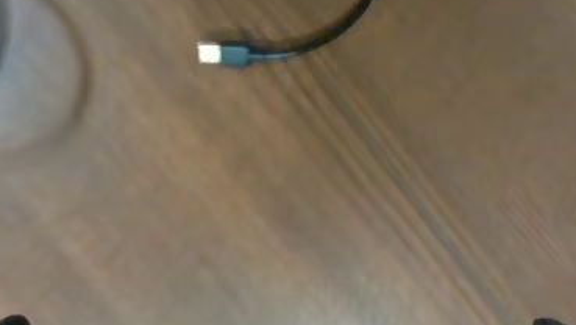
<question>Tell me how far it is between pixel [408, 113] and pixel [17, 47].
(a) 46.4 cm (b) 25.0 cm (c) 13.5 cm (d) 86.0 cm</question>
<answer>b</answer>
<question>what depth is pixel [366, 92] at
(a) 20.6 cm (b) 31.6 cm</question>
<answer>b</answer>
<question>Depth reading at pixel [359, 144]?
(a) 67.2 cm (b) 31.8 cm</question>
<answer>b</answer>
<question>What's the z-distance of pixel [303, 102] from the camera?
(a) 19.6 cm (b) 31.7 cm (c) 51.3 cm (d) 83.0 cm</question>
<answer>b</answer>
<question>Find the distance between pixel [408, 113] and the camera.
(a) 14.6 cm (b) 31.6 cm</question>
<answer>b</answer>
